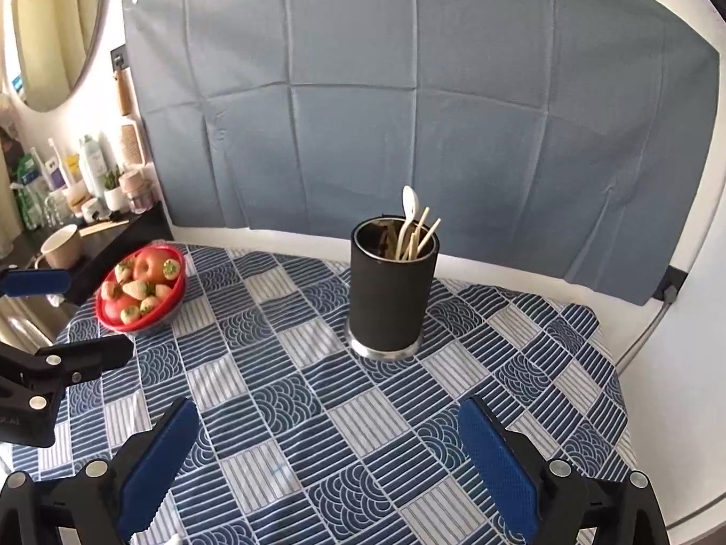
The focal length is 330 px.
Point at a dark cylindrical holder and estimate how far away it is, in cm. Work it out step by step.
Pixel: (388, 293)
Edges: (350, 286), (429, 290)
Size in pixels = √((429 - 350)² + (290 - 286)²) = 79 px
Physical size ≈ 9.5 cm
Distance = focal length · physical size / size in pixels = 330 · 9.5 / 79 = 39.7 cm
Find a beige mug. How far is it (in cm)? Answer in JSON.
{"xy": [62, 247], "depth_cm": 50.8}
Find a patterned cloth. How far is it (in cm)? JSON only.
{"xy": [329, 489], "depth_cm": 31.9}
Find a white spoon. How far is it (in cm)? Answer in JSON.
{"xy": [409, 197], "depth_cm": 39.0}
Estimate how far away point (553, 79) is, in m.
0.304
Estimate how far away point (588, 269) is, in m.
0.483
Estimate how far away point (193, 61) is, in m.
0.447
